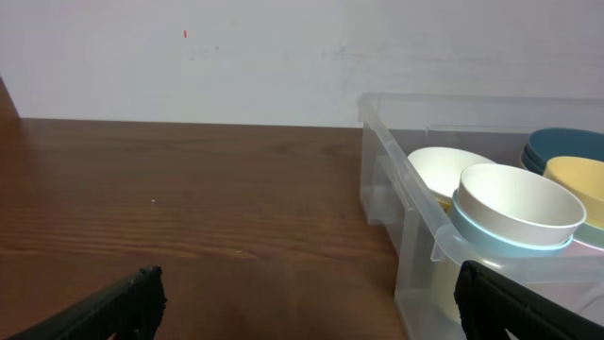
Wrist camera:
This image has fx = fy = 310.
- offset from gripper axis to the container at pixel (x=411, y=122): Right 5.4 in and down 1.8 in.
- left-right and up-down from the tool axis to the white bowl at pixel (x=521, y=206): Right 6.4 in and down 2.0 in.
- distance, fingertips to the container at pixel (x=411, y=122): 13.4 in.
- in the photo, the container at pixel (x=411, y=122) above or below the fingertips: Above.
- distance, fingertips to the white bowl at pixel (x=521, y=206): 8.2 in.
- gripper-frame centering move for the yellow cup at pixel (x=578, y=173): Right 9.4 in and down 1.8 in.
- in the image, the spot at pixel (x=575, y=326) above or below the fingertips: Below.
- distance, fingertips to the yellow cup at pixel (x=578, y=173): 11.6 in.
